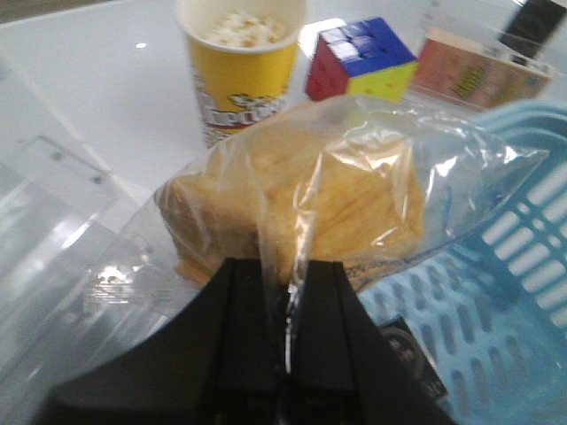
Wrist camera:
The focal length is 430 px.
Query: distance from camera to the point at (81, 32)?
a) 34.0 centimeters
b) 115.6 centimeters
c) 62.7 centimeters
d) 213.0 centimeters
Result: c
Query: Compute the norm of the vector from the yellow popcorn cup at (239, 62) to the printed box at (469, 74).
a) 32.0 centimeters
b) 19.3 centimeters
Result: a
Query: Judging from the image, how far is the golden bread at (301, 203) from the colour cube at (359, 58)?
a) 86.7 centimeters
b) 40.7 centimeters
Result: b
